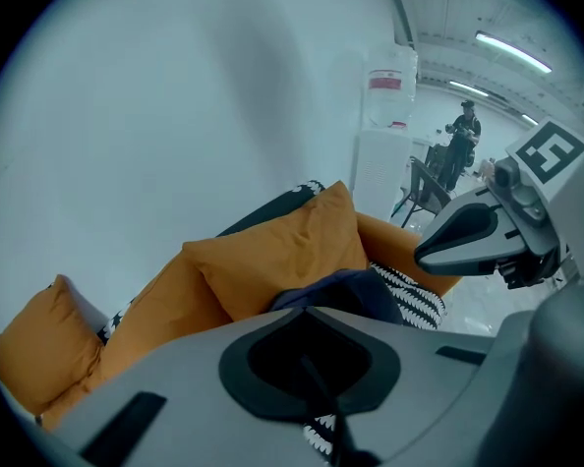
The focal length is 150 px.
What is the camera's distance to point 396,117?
58.4 centimetres

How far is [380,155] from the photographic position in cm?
70.1

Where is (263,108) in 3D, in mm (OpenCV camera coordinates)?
(-76, -325, 320)

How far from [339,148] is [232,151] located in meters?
0.55

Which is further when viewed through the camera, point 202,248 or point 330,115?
point 330,115

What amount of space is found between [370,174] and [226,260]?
35.92 inches

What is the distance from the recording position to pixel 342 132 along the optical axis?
62.5 cm

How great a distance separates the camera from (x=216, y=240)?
0.23 meters

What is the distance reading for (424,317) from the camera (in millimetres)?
389

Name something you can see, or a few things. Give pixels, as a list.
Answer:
- far-off person (464, 125)
- white water dispenser (384, 137)
- backpack (345, 286)

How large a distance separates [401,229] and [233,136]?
630 mm

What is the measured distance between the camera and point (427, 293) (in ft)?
1.45

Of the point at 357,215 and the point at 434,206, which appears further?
the point at 434,206

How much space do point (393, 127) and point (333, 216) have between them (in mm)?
740

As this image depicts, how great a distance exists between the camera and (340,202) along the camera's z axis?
0.45 metres

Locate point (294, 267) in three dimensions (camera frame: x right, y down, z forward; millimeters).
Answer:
(4, 66, 277)

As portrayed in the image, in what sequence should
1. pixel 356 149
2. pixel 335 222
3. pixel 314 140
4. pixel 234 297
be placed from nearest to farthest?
pixel 234 297, pixel 335 222, pixel 314 140, pixel 356 149

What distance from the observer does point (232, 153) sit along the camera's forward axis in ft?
1.06
